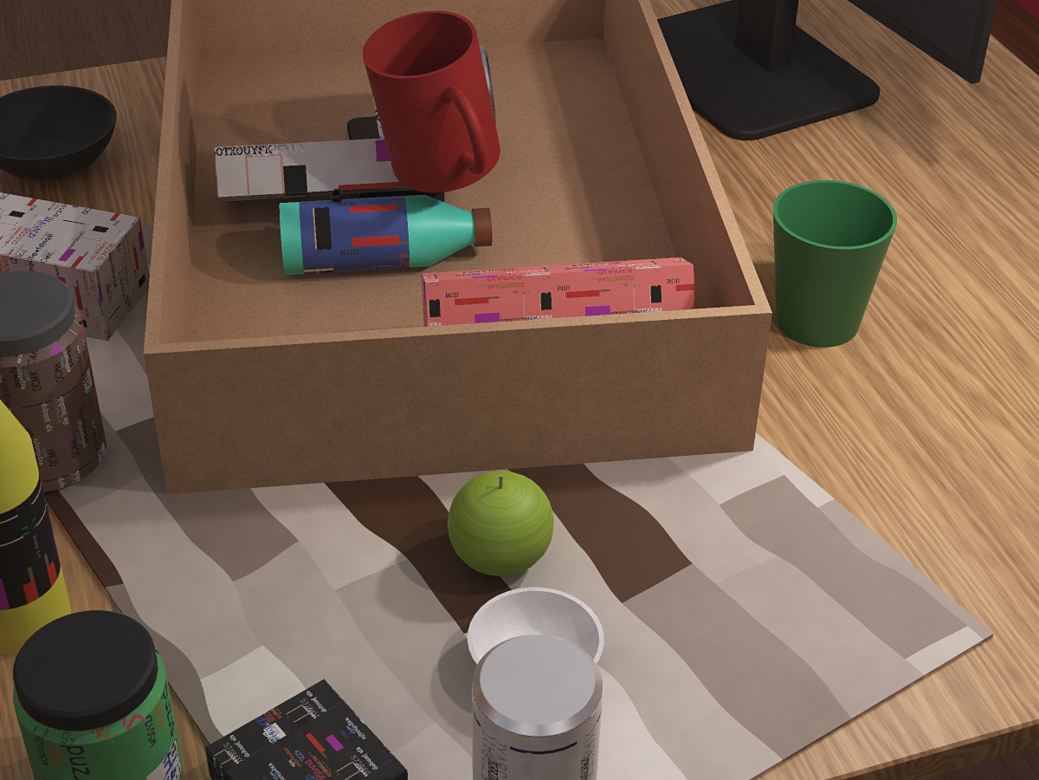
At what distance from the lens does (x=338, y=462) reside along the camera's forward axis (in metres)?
1.111

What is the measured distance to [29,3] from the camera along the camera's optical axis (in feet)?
10.415

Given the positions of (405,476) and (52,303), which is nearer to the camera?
(52,303)

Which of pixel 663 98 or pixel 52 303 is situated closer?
pixel 52 303

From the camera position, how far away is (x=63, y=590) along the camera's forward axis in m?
1.014

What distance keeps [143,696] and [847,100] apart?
91.2 centimetres

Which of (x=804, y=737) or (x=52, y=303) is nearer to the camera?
(x=804, y=737)

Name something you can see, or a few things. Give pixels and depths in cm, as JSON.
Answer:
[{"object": "bowl", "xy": [53, 131], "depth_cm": 145.0}, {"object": "mug", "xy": [435, 106], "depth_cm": 119.1}]

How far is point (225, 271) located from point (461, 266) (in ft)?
0.606

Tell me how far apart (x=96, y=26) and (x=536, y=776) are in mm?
2565

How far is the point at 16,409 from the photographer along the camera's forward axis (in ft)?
3.464

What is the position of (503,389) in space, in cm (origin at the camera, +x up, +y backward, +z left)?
(0.0, -108.8, 1.0)

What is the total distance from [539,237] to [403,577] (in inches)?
15.12

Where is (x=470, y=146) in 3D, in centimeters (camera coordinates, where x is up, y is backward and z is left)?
(18.0, -122.6, 3.6)

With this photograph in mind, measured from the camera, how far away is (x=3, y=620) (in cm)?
98.6

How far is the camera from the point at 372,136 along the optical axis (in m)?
1.440

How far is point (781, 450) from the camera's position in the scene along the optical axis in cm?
115.7

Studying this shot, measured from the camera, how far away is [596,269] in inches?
45.36
